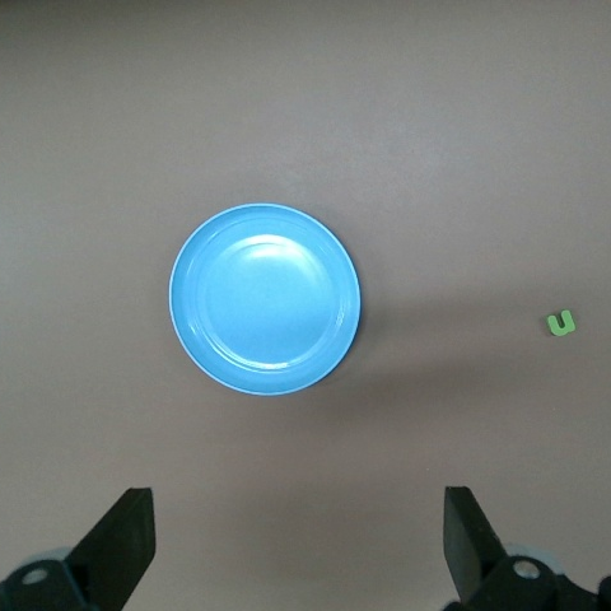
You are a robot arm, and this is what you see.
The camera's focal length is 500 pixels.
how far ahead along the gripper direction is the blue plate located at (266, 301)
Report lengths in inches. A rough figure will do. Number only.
14
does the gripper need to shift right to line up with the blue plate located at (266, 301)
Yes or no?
No
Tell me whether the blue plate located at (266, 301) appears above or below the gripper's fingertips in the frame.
Above
